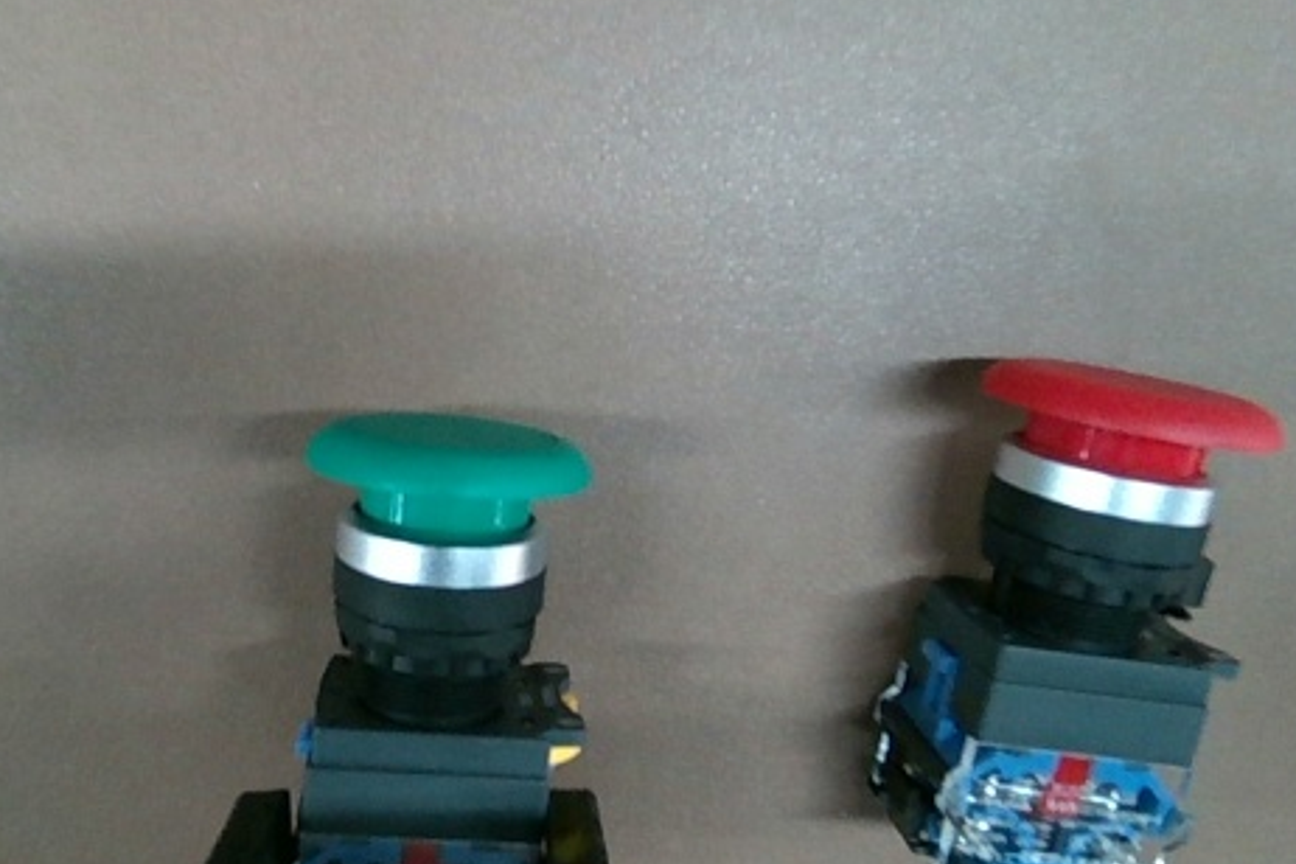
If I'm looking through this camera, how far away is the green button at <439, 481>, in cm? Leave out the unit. 13.9
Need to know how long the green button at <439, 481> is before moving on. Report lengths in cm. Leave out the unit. 3.6
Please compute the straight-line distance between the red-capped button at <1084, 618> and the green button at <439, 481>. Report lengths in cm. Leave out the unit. 9.4
